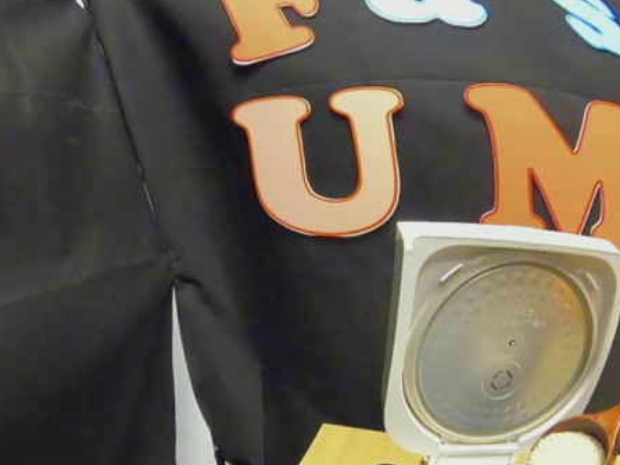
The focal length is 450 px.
Prompt: Next: point <246, 444> or point <54, 243>, which is closer to the camera?
Response: Point <54, 243>

Prompt: Please determine how far apart point <193, 449> and point <246, 444> are.
Response: Around 0.169 metres

Prompt: How far back from the lens is point <359, 35>?
Response: Around 0.824 metres

Prompt: Point <455, 458> or point <219, 421>, which one's closer?
Response: Point <455, 458>

Prompt: Estimate how far from the lens point <193, 449> is.
Response: Around 1.064 metres

Prompt: How far off is point <221, 379> from whoever took this picture?
Response: Around 1.023 metres

Prompt: Checking: how far is point <359, 35> from point <221, 379>?
Response: Around 0.952 metres

